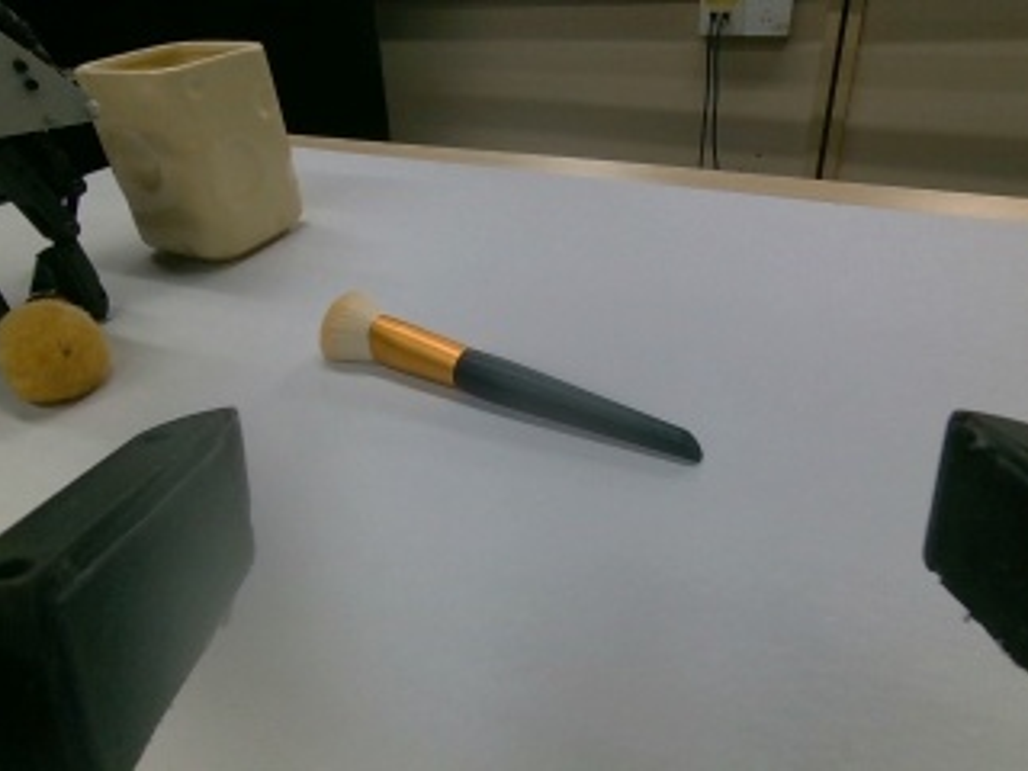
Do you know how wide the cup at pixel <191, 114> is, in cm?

Around 9.4 cm across.

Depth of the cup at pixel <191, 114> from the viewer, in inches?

14.3 in from the camera.

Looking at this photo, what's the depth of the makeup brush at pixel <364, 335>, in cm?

Looks like 29.6 cm.

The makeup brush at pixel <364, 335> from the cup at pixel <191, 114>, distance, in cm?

I'd say 17.4 cm.

